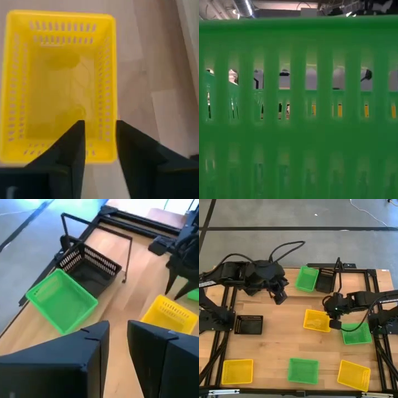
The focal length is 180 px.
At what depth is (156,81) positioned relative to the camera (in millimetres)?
260

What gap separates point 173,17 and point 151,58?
7.5 cm

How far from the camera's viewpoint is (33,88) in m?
0.226

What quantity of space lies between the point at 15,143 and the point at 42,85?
0.081 meters

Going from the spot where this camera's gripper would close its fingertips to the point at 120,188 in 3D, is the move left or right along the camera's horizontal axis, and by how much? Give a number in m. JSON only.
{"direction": "right", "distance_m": 0.027}

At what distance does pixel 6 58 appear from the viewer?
0.168m

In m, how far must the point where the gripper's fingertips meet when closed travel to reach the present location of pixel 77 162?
0.044

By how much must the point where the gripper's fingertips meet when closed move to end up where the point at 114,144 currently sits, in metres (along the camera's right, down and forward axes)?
(0.014, 0.028, 0.074)

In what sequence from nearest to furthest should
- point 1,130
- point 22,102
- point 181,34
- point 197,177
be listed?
point 197,177, point 1,130, point 22,102, point 181,34

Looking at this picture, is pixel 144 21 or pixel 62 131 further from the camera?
pixel 144 21

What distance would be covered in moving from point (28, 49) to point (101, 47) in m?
0.094

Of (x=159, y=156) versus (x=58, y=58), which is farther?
(x=58, y=58)

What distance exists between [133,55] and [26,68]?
14.9 centimetres

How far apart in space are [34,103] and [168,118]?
18.5 centimetres

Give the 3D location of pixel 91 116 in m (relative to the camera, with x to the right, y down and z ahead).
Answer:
(-0.011, 0.022, 0.236)

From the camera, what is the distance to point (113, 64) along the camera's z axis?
0.186 metres

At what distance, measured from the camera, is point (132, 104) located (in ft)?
0.820

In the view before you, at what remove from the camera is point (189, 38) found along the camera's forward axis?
9.14 inches

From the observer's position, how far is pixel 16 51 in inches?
7.42

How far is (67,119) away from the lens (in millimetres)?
230

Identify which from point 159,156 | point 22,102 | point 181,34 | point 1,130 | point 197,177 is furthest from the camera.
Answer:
point 181,34

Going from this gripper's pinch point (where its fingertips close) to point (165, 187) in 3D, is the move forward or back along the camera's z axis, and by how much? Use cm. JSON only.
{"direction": "back", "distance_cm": 5.5}

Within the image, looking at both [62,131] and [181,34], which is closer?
[62,131]

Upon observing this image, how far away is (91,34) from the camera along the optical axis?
21.2cm

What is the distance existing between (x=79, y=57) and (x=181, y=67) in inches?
5.88

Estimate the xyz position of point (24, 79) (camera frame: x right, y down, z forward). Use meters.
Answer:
(-0.093, -0.025, 0.210)

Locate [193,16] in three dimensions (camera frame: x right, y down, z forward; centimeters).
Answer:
(11.8, -10.6, 23.5)
